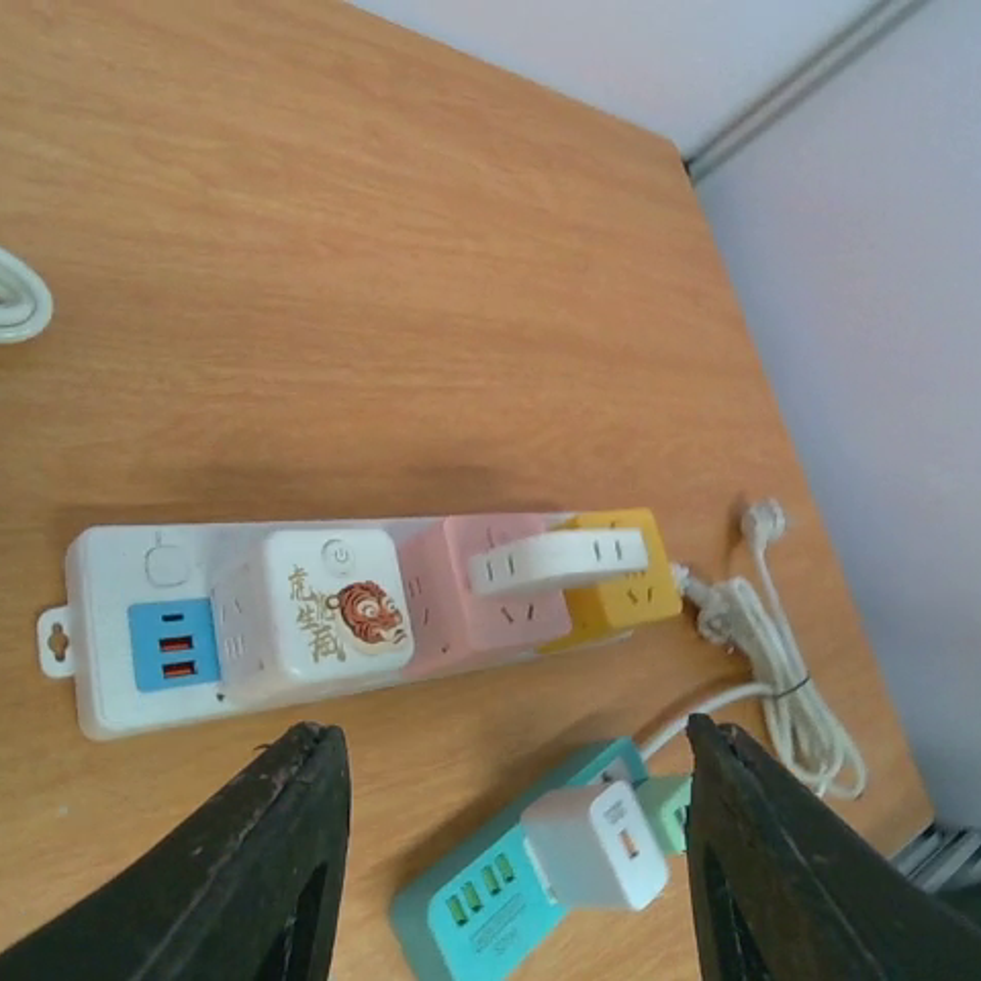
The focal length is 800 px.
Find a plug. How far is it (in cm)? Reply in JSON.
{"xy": [591, 838], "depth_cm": 34.3}
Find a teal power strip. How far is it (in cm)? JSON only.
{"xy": [479, 910], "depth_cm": 34.6}
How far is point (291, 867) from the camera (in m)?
0.08
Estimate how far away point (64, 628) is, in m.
0.31
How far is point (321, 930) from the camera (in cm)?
8.9
